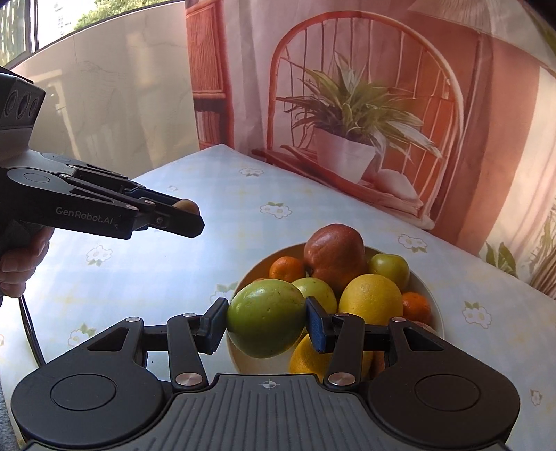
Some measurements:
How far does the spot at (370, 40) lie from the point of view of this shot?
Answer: 303 mm
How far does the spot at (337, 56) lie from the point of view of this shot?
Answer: 361 mm
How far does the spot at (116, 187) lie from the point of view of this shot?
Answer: 184 mm
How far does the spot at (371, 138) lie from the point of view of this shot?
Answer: 412 mm
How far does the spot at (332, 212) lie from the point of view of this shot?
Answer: 367 mm
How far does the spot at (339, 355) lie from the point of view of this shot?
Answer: 69 mm
